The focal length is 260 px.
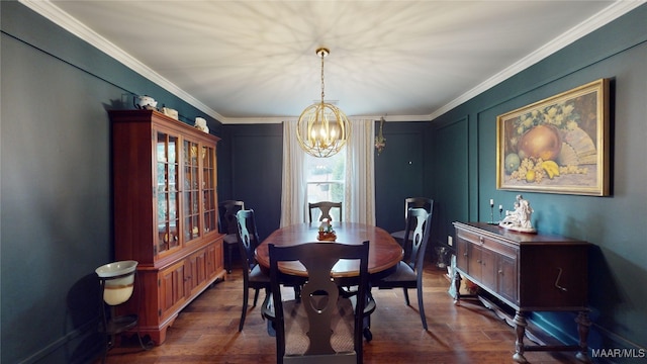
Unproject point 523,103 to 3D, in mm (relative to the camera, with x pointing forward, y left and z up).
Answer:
(2477, -1917, 752)

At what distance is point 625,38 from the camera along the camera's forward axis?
1.65 meters

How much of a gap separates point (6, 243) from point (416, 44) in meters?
2.98

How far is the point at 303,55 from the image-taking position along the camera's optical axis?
2.27 m

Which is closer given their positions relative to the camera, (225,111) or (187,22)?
(187,22)

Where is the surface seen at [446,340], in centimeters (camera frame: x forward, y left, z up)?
(215, -102, -132)

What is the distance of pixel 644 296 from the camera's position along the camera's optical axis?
1571mm

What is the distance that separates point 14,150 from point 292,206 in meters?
3.23

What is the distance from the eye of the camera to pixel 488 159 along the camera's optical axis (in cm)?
298

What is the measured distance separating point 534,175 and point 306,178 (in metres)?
3.07

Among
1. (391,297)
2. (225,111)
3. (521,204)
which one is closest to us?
(521,204)

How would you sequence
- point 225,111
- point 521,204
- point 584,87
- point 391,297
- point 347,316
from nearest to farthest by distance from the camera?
point 347,316 < point 584,87 < point 521,204 < point 391,297 < point 225,111

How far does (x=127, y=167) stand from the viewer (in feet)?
7.07

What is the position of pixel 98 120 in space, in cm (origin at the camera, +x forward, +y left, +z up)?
(204, 178, 48)

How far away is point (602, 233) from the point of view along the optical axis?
180cm

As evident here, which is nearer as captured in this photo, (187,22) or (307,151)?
(187,22)

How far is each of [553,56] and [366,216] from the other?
3.00 meters

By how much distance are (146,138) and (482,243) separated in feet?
9.89

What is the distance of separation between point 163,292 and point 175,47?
2060 mm

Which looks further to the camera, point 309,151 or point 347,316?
point 309,151

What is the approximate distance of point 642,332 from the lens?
1584mm

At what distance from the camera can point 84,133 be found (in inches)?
75.5

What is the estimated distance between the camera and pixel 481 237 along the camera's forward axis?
2.27 meters
